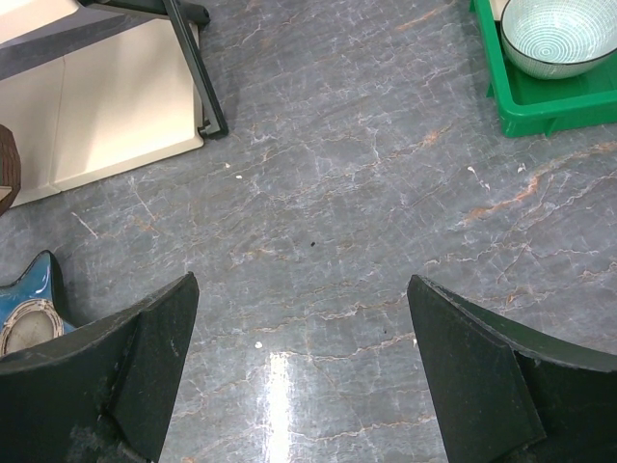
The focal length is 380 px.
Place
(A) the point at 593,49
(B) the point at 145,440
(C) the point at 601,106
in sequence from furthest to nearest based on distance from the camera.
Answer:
(A) the point at 593,49
(C) the point at 601,106
(B) the point at 145,440

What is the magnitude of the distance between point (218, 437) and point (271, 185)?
0.905ft

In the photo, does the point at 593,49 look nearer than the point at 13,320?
Yes

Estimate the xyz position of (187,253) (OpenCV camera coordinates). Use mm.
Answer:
(-143, 25, 452)

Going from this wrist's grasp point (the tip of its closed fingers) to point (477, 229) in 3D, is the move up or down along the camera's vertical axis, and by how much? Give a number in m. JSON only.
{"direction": "up", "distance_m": 0.024}

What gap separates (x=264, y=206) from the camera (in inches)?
17.51

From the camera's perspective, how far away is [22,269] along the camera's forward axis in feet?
1.693

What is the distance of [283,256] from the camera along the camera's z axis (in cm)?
41.8

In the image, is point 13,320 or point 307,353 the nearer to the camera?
point 307,353

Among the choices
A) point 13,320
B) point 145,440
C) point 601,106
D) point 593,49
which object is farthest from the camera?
point 13,320

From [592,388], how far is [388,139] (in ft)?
1.310

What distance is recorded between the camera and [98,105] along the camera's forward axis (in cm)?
54.6

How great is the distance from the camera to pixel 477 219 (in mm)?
374

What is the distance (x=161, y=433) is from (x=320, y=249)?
1.001ft

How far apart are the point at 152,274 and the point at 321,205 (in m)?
0.221

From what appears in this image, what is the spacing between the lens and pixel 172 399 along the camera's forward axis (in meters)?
0.121

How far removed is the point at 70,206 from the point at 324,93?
0.387m

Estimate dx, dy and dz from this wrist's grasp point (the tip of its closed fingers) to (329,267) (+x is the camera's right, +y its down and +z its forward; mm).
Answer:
(26, 17, 250)

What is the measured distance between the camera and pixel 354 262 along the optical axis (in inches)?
15.50

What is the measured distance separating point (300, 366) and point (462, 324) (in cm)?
29.8

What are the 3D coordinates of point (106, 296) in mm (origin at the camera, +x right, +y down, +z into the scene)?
(-248, 80, 463)

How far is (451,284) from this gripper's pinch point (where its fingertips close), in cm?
25.7

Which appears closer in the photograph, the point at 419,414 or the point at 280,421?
the point at 419,414

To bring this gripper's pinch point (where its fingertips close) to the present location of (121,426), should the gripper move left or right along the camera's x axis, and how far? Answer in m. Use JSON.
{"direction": "left", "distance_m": 0.042}

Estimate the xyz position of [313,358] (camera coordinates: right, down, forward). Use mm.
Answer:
(7, 125, 373)

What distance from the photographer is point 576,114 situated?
0.332m

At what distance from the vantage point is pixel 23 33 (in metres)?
0.314
